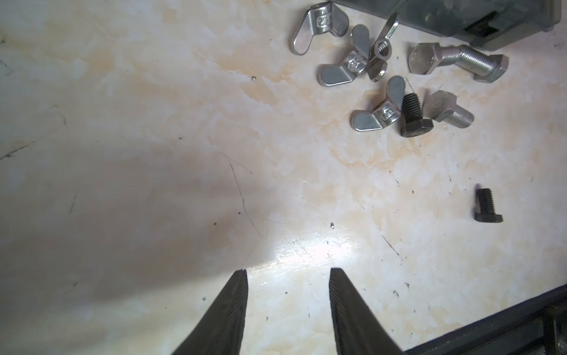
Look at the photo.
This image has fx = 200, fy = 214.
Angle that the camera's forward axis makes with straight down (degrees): 16
